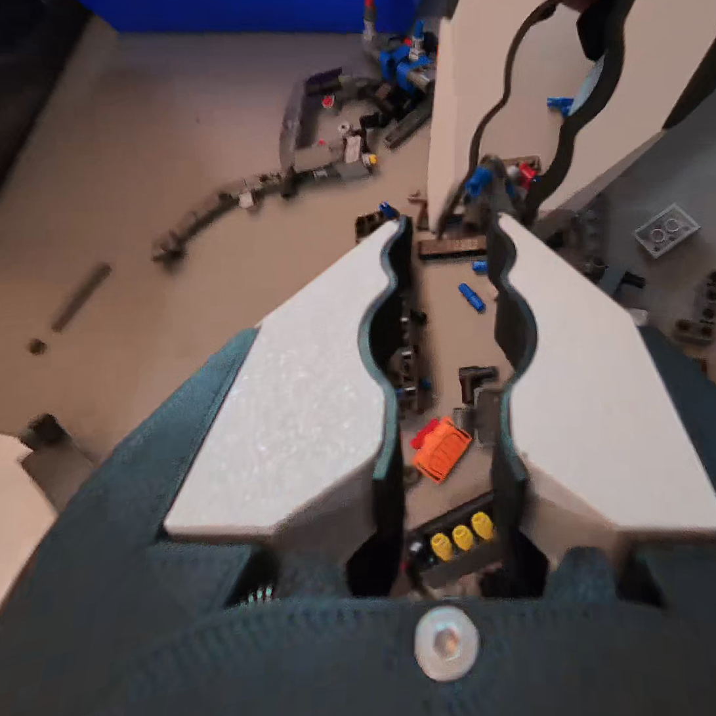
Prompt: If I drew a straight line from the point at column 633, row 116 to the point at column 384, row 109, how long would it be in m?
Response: 0.183 m.

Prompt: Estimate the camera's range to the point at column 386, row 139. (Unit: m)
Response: 0.284 m.

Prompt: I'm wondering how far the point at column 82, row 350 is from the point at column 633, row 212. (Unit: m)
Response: 0.313 m.

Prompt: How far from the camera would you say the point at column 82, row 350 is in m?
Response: 0.343 m.

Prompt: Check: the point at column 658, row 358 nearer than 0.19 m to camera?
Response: Yes.

